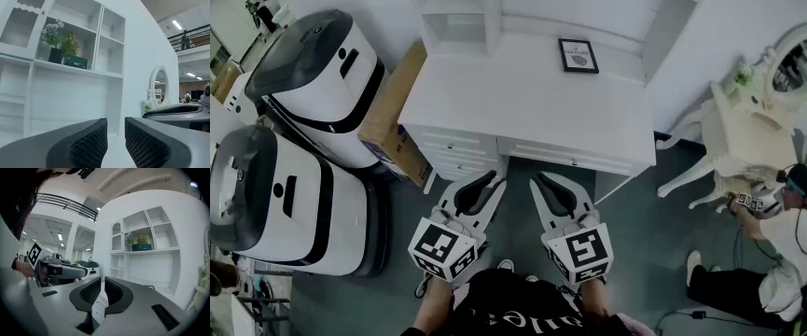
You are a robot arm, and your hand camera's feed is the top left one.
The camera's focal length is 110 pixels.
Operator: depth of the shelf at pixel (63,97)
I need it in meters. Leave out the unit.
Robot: 0.885
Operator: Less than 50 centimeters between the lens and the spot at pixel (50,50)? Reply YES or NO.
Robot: NO
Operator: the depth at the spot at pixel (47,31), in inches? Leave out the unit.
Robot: 22.9
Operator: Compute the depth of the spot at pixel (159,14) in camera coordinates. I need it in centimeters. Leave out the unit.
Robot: 438.2
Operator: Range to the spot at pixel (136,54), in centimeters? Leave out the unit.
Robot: 136.5
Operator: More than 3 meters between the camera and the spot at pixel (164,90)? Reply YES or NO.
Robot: NO
